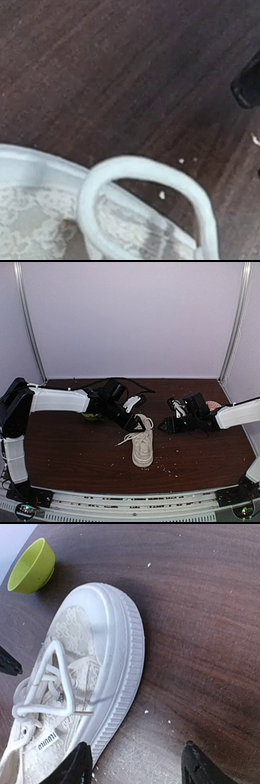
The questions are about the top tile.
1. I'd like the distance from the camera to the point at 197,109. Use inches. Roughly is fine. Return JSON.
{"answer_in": 8}
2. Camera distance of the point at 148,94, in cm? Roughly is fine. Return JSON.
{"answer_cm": 21}
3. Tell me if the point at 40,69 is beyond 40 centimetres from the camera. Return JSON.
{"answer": false}
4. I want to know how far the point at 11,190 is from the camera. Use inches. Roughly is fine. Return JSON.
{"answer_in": 5}
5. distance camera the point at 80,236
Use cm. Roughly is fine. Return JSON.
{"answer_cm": 13}
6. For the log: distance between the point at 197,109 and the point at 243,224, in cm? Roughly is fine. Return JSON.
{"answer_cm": 7}
